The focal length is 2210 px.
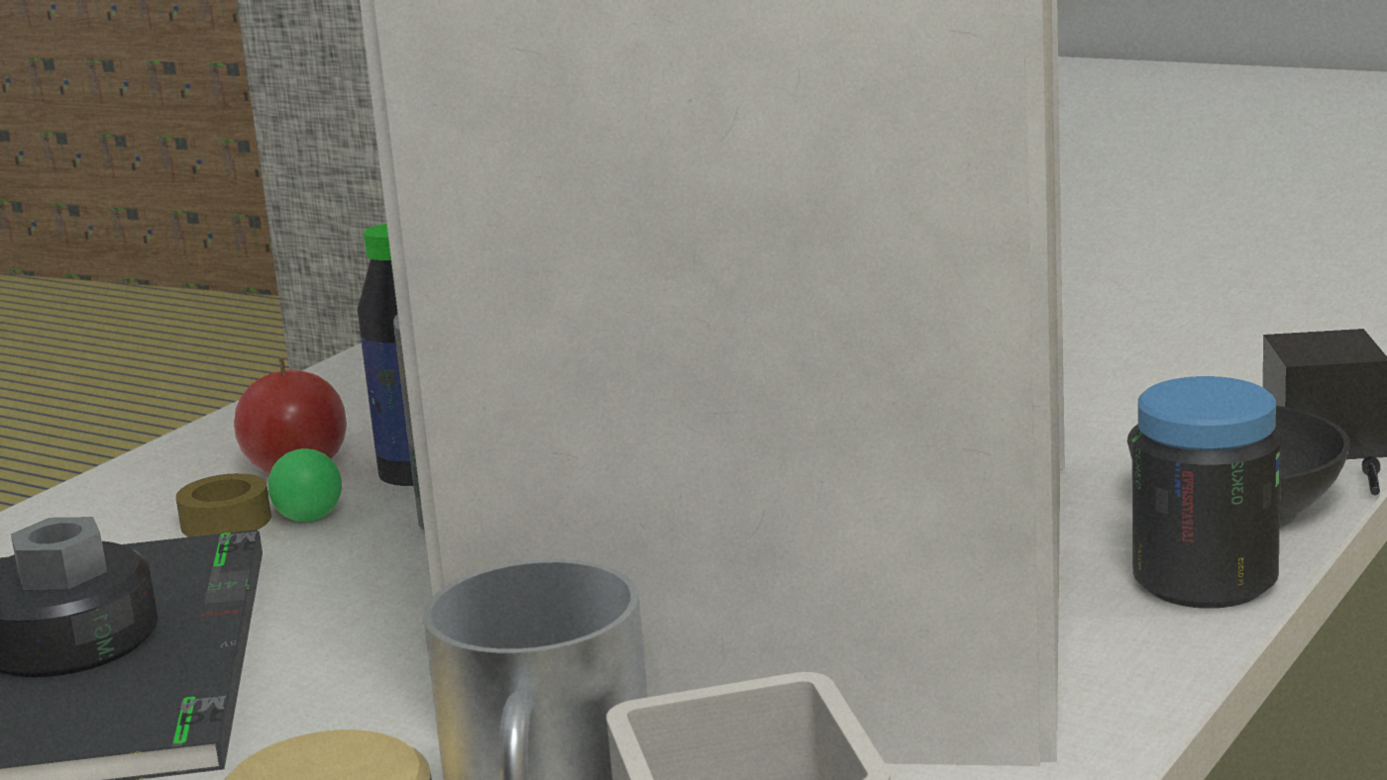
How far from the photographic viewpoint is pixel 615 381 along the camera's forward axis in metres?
0.878

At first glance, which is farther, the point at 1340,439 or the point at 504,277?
the point at 1340,439

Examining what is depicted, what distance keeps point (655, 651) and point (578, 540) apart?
5.8 centimetres

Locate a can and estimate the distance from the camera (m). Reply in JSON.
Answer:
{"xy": [75, 618], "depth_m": 1.011}

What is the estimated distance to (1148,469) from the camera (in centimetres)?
102.1

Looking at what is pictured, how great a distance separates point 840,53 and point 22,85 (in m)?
4.371

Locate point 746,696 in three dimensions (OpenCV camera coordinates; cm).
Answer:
(2.0, 11.3, 81.5)

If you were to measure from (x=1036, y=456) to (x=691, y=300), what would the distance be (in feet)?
0.486

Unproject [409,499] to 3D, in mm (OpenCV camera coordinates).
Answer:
(-158, 61, 1232)

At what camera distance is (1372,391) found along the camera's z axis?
1.176 meters

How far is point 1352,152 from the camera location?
179.3 centimetres

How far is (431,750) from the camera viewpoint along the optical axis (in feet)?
3.139

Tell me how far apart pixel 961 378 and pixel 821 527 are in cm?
8.5

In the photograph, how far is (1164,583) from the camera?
3.386ft

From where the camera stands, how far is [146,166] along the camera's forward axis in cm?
480.0

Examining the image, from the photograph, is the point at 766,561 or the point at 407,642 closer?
the point at 766,561

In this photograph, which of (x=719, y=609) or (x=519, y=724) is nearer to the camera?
(x=519, y=724)

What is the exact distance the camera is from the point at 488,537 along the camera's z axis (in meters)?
0.911
